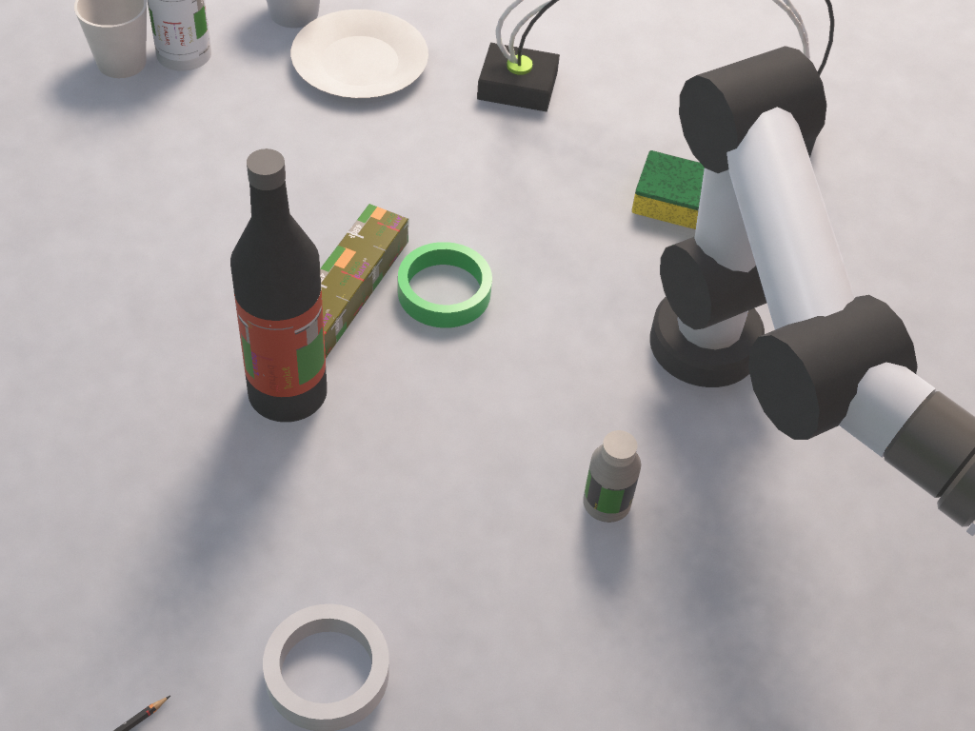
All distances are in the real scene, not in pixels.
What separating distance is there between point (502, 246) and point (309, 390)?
29.6 cm

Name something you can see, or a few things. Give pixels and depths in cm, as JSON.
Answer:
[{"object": "box", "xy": [359, 267], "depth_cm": 137.9}, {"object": "bottle", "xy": [612, 478], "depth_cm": 120.2}]

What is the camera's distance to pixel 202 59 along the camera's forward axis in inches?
63.15

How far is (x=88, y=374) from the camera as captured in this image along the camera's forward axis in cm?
132.4

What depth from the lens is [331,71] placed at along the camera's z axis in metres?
1.610

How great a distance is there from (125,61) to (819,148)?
801 millimetres

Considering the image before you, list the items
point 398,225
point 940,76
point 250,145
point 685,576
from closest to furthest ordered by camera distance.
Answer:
point 685,576, point 398,225, point 250,145, point 940,76

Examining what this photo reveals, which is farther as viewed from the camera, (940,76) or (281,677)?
(940,76)

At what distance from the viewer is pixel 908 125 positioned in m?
1.615

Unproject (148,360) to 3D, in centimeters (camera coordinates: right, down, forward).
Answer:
(-33.1, -0.5, 133.9)

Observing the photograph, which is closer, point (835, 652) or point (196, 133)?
point (835, 652)

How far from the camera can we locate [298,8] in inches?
64.37

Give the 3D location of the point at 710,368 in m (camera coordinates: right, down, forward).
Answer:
(0.216, 0.003, 1.330)

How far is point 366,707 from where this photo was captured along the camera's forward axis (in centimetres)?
111.1

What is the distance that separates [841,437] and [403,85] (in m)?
0.643

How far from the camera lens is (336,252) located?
1.390 meters

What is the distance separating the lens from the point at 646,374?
1.362 meters

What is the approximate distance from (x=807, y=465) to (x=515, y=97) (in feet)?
1.842
